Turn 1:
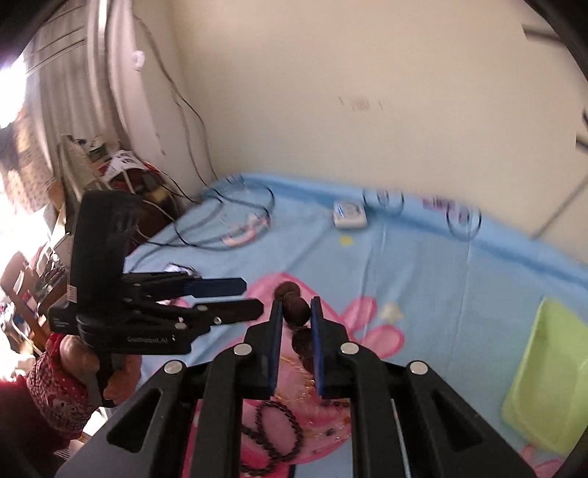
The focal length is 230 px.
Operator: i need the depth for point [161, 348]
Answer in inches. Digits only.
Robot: 4.0
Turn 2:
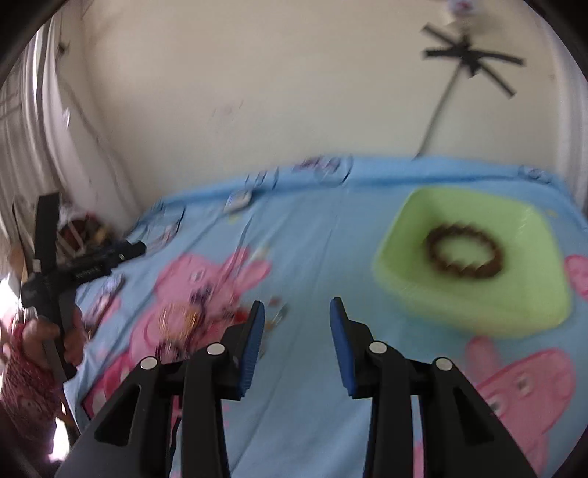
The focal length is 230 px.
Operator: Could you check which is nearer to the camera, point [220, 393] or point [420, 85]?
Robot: point [220, 393]
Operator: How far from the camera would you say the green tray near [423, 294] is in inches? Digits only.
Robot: 4.7
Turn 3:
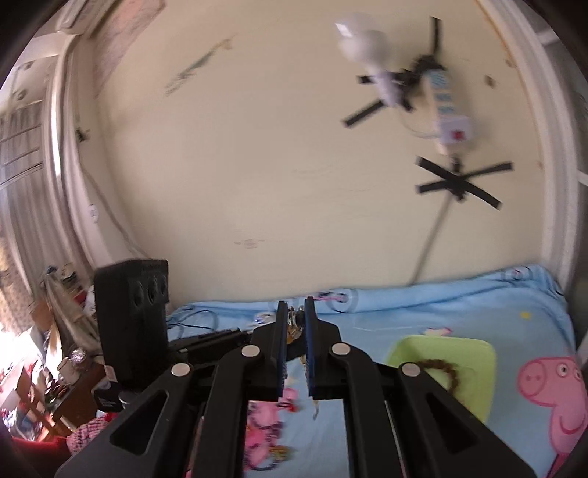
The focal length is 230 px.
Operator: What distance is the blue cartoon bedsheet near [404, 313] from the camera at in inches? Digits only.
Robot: 16.9
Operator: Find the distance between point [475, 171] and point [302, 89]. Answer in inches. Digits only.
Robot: 14.7
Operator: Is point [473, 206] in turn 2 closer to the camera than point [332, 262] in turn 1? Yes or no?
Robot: yes
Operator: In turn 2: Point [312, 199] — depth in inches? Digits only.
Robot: 15.2
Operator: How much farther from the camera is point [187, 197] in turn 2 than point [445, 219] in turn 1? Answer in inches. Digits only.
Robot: 10.3
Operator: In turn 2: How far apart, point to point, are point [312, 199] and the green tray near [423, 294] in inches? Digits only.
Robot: 11.6
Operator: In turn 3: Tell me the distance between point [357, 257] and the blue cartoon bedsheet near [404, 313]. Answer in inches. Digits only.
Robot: 6.4
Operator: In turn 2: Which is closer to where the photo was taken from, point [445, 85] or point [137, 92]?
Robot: point [445, 85]
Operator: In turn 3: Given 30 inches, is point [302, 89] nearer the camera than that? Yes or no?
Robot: yes
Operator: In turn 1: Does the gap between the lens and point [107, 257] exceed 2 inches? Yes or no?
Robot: yes
